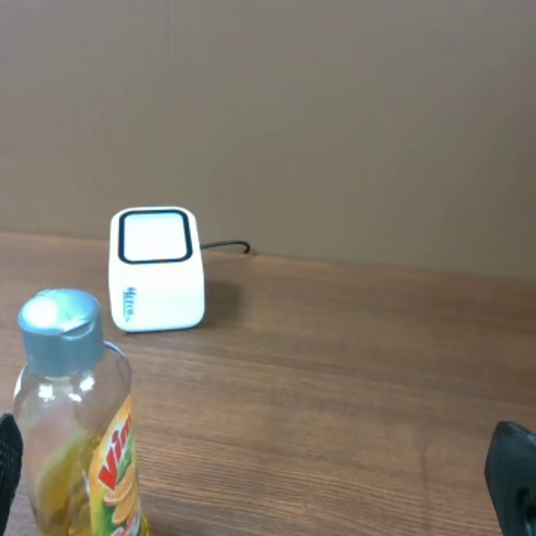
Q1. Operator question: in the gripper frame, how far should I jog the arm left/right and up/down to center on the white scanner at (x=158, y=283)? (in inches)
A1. 3.6 inches to the left, 5.2 inches down

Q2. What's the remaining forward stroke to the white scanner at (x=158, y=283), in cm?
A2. 33.3 centimeters

